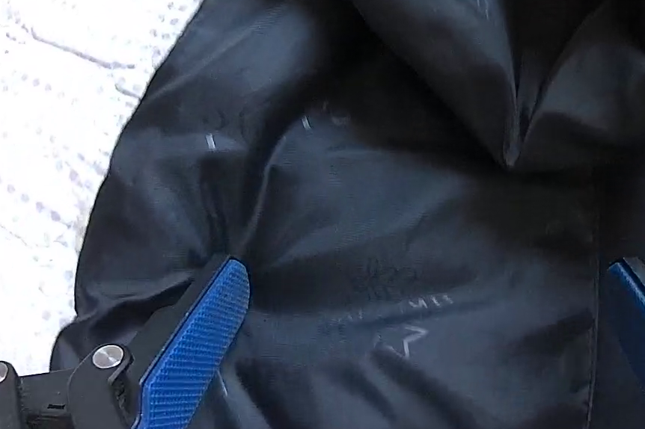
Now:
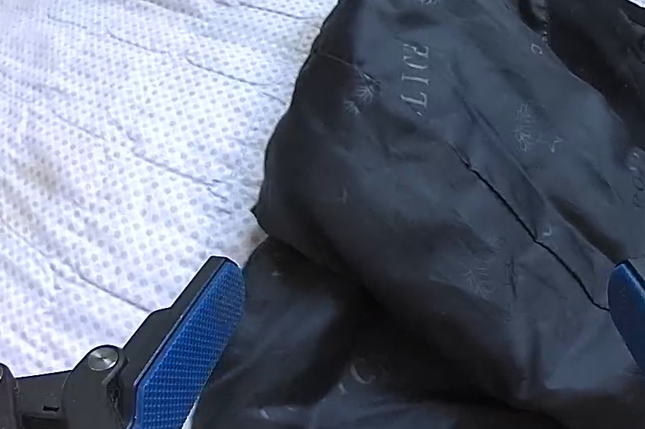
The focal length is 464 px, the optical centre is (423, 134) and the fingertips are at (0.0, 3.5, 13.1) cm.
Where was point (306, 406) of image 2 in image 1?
[265, 141]
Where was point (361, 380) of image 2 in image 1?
[334, 119]
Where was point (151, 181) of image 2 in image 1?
out of view
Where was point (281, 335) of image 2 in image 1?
[241, 46]
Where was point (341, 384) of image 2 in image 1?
[306, 119]
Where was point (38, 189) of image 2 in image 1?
out of view
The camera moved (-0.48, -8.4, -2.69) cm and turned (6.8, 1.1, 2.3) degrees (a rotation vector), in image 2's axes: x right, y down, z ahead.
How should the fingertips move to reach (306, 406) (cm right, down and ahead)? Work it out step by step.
Same point in image 1: (265, 141)
Lens distortion: too large to triangulate
Depth ≈ 13.9 cm
Right of the camera ≈ -4.1 cm
Down from the camera ≈ 9.5 cm
Offset = (right, down, depth) - fingertips = (-4.1, 9.5, 13.9) - (0.0, 3.5, 13.1) = (-4.1, 6.0, 0.8) cm
Would closing now pinch that exact spot? no
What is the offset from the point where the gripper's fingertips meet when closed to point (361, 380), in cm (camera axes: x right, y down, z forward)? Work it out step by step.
Same point in image 1: (334, 119)
Lens distortion: too large to triangulate
Depth ≈ 15.3 cm
Right of the camera ≈ -2.3 cm
Down from the camera ≈ 9.0 cm
Offset = (right, down, depth) - fingertips = (-2.3, 9.0, 15.3) - (0.0, 3.5, 13.1) = (-2.3, 5.5, 2.2) cm
Would closing now pinch that exact spot? no
